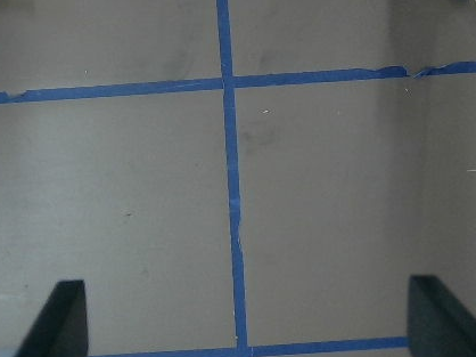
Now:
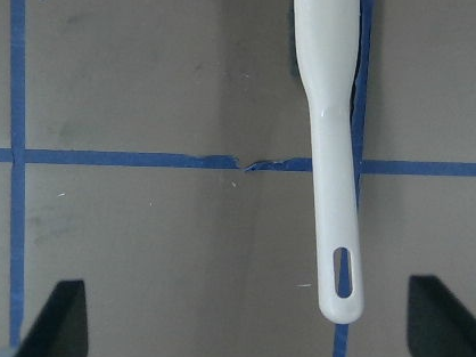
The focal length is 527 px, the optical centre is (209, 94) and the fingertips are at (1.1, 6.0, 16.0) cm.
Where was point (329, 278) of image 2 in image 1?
out of view
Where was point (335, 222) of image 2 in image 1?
out of view
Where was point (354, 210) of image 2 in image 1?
out of view
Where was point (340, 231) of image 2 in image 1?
out of view
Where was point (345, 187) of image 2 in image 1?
out of view
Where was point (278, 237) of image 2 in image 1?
[448, 130]
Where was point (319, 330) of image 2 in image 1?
out of view
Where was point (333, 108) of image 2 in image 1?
out of view
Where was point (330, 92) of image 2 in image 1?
out of view
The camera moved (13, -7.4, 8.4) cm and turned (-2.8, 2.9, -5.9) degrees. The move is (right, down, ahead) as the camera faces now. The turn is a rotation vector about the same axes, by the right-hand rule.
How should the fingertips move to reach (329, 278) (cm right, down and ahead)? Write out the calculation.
In image 1: out of view, so can't triangulate
Depth ~ 29.9 cm
Right of the camera = (x - centre x) * depth / focal length = (329 - 209) * 29.9 / 527 = 6.8 cm
Down from the camera = (y - centre y) * depth / focal length = (278 - 94) * 29.9 / 527 = 10.4 cm
Offset = (right, down, depth) - fingertips = (6.8, 10.4, 29.9) - (1.1, 6.0, 16.0) = (5.7, 4.4, 13.9) cm
Between the fingers? no
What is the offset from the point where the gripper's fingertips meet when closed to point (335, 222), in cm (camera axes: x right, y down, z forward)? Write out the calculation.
In image 1: out of view, so can't triangulate
Depth ~ 30.3 cm
Right of the camera = (x - centre x) * depth / focal length = (335 - 209) * 30.3 / 527 = 7.2 cm
Down from the camera = (y - centre y) * depth / focal length = (222 - 94) * 30.3 / 527 = 7.4 cm
Offset = (right, down, depth) - fingertips = (7.2, 7.4, 30.3) - (1.1, 6.0, 16.0) = (6.1, 1.4, 14.3) cm
Between the fingers? no
